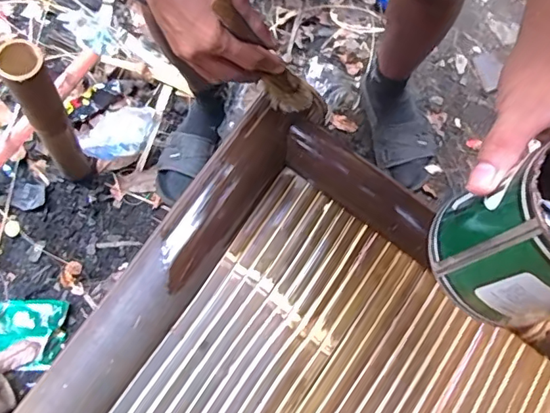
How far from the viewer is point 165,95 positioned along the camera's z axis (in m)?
0.993

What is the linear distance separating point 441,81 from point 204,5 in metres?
0.807

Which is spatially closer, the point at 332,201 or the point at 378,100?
the point at 332,201

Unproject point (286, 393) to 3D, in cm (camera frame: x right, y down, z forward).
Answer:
(1.2, 20.0, 55.1)

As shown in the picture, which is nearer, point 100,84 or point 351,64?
point 100,84

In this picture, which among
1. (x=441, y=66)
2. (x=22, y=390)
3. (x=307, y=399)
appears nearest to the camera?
(x=307, y=399)

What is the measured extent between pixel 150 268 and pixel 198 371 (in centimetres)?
12.2

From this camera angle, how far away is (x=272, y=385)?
0.552m

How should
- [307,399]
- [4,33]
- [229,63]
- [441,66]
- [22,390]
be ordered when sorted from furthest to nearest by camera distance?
[441,66] > [4,33] > [22,390] > [307,399] > [229,63]

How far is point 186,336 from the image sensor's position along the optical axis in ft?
1.801

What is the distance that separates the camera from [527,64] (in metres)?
0.329

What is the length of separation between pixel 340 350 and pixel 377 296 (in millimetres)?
74

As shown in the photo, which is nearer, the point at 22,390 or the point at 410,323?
the point at 410,323

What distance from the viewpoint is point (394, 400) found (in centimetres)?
57.3

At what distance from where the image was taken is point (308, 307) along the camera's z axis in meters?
0.576

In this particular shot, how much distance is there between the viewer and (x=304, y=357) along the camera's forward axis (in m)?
0.562

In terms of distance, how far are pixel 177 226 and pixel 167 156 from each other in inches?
16.06

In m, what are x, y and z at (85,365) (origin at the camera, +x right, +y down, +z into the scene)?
(-0.190, 0.160, 0.504)

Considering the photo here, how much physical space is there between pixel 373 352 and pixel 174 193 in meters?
0.503

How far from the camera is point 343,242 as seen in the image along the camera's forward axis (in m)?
0.598

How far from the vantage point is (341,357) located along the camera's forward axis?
0.572 metres

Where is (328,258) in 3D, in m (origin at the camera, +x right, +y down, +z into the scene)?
(0.061, 0.059, 0.593)

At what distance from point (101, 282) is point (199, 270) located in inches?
17.41
